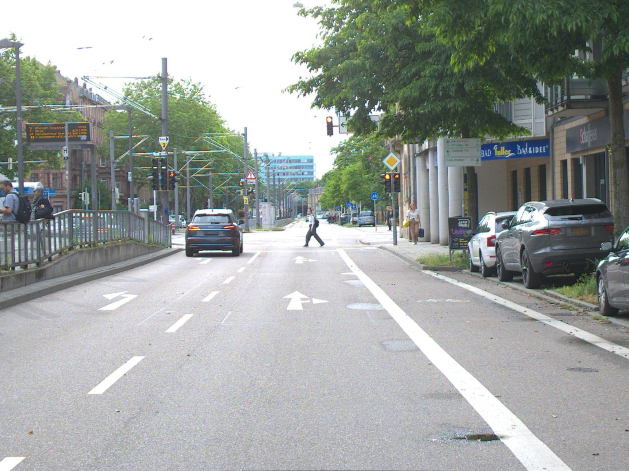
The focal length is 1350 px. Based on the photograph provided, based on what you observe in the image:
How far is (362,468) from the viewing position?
7.94 metres

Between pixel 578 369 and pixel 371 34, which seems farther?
pixel 371 34

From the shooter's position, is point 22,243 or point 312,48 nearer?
point 22,243

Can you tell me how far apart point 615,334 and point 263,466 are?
9395 mm

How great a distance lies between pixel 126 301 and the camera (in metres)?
22.5

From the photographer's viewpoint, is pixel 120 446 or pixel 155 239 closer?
pixel 120 446

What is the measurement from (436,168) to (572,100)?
20.1 m

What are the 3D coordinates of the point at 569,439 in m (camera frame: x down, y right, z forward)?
(1.34, 1.70, 8.93)

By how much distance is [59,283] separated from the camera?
25.1m

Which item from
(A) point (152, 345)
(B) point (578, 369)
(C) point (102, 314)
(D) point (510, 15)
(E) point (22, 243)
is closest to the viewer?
(B) point (578, 369)

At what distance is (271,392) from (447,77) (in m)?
23.3

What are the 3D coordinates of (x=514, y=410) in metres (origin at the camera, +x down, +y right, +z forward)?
(1.31, 1.51, 10.14)

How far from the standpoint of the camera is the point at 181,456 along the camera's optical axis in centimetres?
822

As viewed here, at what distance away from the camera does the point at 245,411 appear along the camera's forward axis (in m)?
10.3

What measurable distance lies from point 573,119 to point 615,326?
97.5ft

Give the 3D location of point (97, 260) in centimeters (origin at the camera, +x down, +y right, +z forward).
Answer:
(58, -520, 3226)

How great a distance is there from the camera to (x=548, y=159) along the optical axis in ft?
169

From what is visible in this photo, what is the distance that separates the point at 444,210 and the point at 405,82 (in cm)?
1820

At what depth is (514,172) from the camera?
59.4 meters

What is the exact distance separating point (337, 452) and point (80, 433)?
6.07 ft

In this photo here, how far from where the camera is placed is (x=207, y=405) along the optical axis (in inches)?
412

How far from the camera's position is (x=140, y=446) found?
860 centimetres

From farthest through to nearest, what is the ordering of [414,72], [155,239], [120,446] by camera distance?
[155,239] → [414,72] → [120,446]
